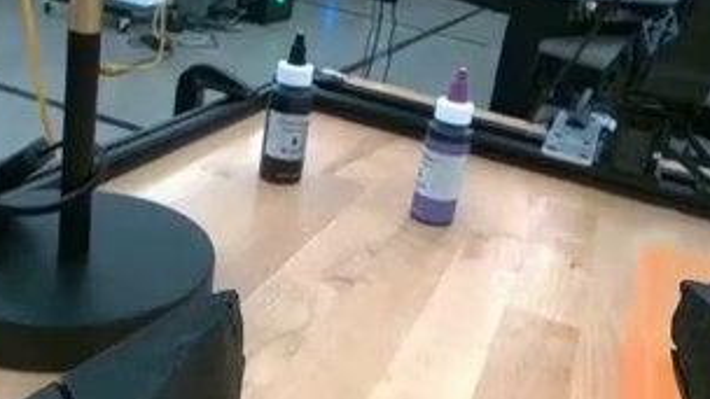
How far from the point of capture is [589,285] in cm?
53.1

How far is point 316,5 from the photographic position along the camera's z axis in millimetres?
4302

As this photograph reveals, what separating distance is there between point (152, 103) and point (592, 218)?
2515 millimetres

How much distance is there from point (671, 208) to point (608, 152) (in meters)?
0.079

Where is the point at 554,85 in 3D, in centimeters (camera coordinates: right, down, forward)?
(27.1, -15.6, 101.3)

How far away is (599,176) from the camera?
724 mm

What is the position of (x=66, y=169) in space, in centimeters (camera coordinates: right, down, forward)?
(-14.5, -1.6, 38.5)

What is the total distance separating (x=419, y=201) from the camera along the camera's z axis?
1.920 feet

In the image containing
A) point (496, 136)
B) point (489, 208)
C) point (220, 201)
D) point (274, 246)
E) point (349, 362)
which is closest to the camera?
point (349, 362)

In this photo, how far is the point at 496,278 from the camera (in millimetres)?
516

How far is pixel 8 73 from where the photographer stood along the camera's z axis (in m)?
2.937

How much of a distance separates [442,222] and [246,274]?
179mm

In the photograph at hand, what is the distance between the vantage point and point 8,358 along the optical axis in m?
0.352

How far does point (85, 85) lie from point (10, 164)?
11.6 cm

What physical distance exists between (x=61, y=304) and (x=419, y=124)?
18.97 inches

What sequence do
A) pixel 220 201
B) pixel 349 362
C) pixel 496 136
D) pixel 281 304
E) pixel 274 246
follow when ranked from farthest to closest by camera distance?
pixel 496 136
pixel 220 201
pixel 274 246
pixel 281 304
pixel 349 362

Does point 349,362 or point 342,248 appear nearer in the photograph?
point 349,362

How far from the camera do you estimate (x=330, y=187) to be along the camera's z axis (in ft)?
2.035

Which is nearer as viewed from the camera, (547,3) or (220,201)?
(220,201)

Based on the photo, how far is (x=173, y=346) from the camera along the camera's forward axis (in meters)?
0.085

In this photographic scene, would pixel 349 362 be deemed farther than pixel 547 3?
No

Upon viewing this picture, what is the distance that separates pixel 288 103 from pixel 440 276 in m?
0.181

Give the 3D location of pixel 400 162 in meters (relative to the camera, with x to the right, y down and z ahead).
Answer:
(0.043, -0.035, 0.702)
